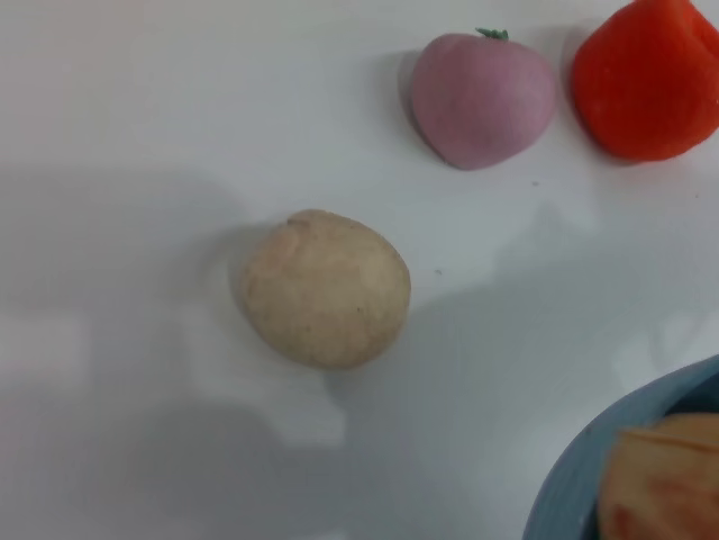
[request] How far does the camera sit from point column 337, row 377? [mm] A rough figure will do. Number only.
[reply] 269
[request] Tell me how far into the scene point column 32, row 222 sits, measured from the camera. [mm] A rough figure will do. Number only.
[reply] 245
[request] What distance is point column 243, row 402 from the camera at? [mm] A rough figure will do. Number only.
[reply] 252
[request] Find the depth of point column 344, row 89. [mm] A rough figure will do. Number only.
[reply] 315
